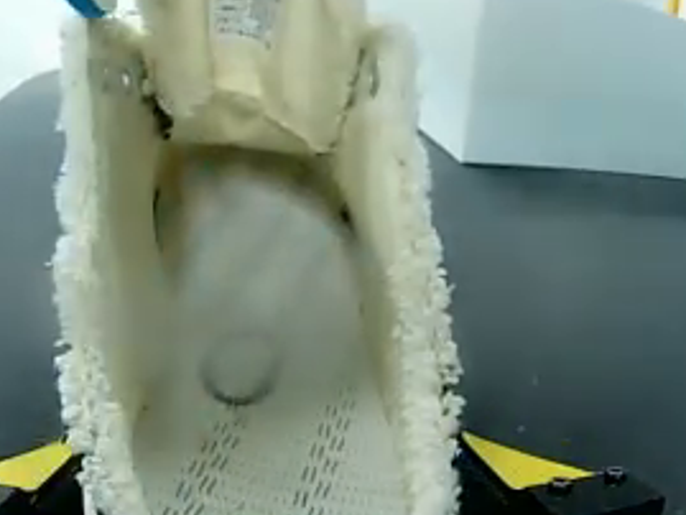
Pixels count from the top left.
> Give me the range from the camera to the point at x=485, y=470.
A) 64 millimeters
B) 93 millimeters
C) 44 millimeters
B
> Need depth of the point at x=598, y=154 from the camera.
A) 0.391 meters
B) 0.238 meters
A
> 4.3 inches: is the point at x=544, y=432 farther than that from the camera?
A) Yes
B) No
A
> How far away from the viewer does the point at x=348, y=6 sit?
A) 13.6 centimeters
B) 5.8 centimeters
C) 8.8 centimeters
A
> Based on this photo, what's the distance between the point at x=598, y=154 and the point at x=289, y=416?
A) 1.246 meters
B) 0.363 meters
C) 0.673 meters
B
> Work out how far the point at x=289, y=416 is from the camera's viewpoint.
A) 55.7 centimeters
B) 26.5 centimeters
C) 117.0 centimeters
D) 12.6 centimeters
D
